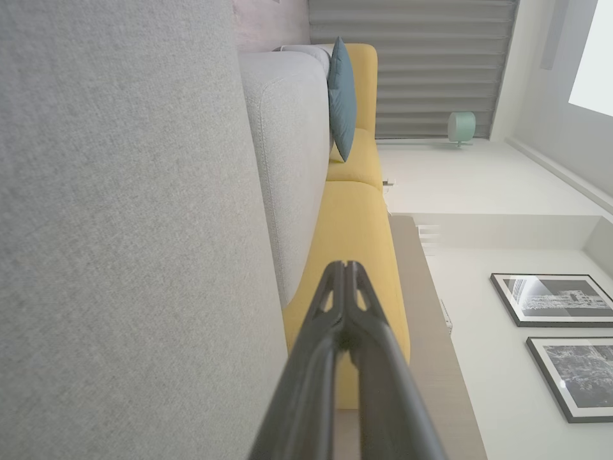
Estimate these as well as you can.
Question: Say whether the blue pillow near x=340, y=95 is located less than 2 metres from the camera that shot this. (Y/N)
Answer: Y

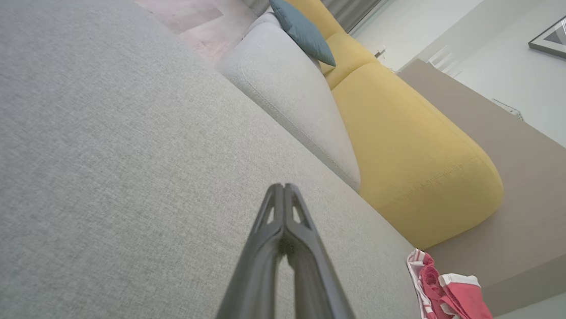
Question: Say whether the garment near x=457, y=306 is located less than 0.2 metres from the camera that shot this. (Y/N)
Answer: N

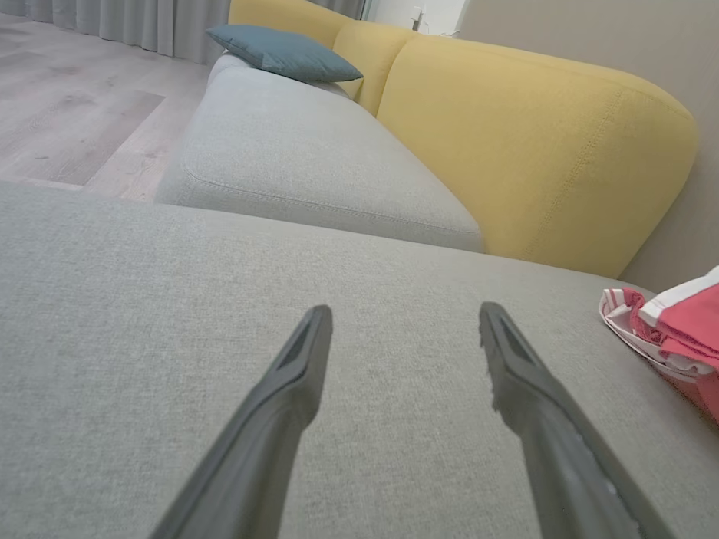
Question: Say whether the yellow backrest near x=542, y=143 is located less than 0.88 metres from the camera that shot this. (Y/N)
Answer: Y

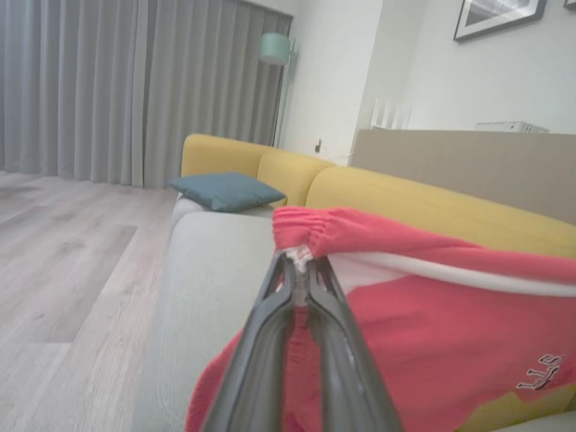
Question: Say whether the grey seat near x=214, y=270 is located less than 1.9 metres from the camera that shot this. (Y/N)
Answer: Y

